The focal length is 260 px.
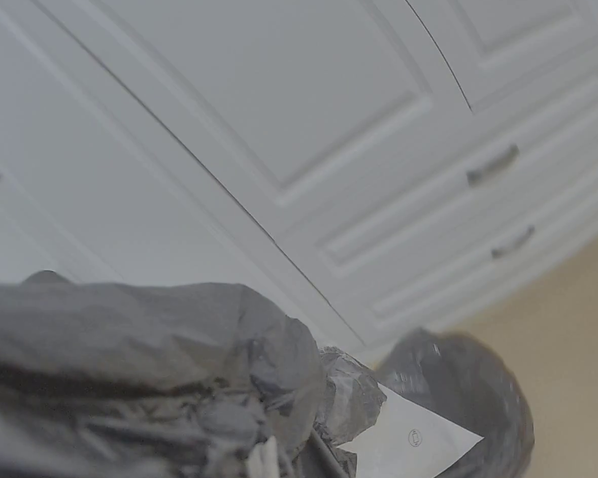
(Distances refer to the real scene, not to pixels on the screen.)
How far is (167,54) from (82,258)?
46.9 centimetres

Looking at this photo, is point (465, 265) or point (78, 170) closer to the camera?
point (78, 170)

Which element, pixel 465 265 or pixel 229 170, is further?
pixel 465 265

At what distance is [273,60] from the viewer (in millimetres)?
343

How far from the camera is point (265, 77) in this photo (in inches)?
13.91

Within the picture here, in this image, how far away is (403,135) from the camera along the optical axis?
391mm

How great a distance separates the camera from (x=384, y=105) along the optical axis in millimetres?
372

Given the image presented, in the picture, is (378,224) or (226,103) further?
(378,224)

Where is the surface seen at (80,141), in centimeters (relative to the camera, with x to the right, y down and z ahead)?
(-38.3, -19.3, 37.2)

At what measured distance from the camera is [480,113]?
0.367 metres

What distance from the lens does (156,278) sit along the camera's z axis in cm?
51.5

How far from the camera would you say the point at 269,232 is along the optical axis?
0.468 metres

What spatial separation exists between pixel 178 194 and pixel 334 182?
0.263 meters

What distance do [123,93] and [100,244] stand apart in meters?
0.315

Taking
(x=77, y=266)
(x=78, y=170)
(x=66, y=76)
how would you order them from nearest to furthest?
(x=66, y=76) < (x=78, y=170) < (x=77, y=266)

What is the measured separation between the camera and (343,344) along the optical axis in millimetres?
612

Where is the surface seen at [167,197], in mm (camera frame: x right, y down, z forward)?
(-230, -79, 433)

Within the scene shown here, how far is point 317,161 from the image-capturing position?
1.353 feet

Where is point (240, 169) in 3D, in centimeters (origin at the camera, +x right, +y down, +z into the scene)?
(-9.1, -11.3, 41.6)

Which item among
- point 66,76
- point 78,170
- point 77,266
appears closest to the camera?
point 66,76

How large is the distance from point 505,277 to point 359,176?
1.384ft

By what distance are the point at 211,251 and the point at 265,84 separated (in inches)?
11.96

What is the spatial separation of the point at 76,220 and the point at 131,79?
12.41 inches
